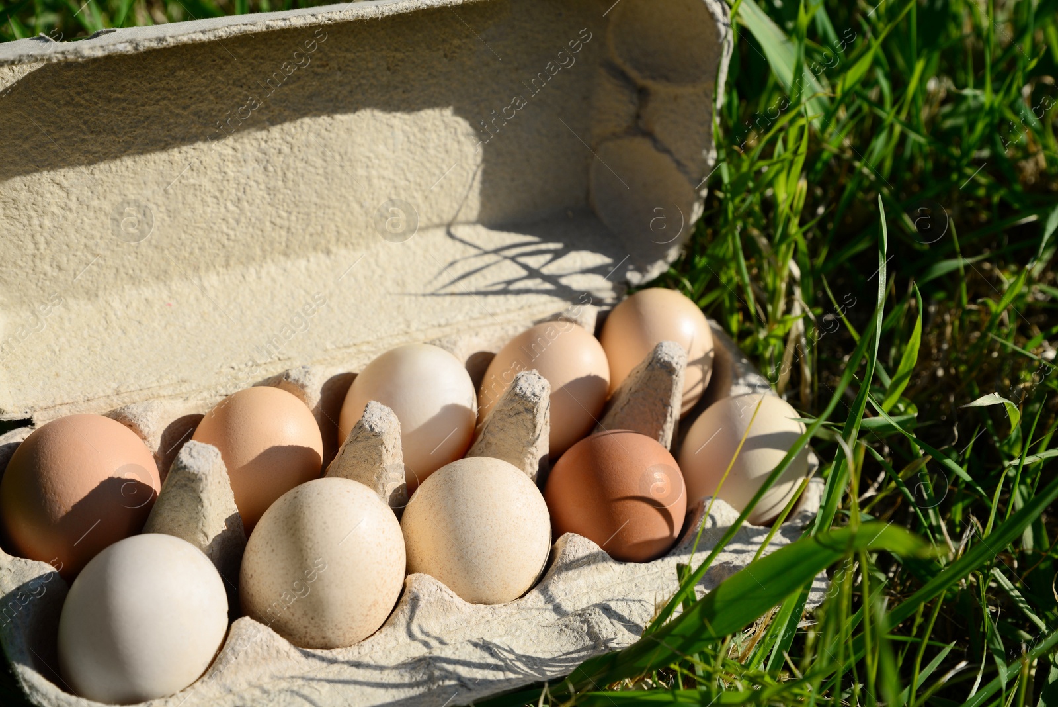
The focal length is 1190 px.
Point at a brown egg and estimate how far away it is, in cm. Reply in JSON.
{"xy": [262, 445], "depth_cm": 36.7}
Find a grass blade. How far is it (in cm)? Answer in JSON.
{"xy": [742, 602], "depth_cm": 30.2}
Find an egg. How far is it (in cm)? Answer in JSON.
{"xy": [324, 565], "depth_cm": 32.7}
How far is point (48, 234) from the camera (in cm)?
39.4
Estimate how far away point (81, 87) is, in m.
0.372
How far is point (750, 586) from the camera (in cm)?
30.0
